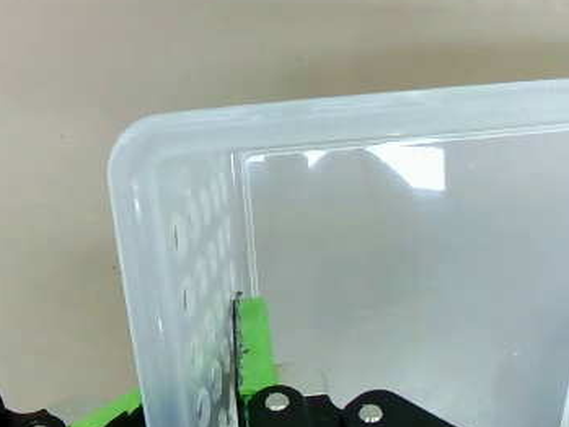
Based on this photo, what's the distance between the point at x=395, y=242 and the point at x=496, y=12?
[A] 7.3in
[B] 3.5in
[B] 3.5in
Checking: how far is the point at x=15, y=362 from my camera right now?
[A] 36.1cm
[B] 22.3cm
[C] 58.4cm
[B] 22.3cm
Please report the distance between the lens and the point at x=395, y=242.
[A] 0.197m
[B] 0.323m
[A] 0.197m
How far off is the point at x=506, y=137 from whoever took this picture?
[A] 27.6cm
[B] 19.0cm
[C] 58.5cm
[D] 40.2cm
[B] 19.0cm
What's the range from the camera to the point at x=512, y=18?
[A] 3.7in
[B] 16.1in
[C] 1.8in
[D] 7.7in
[D] 7.7in
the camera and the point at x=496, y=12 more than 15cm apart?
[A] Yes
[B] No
[A] Yes
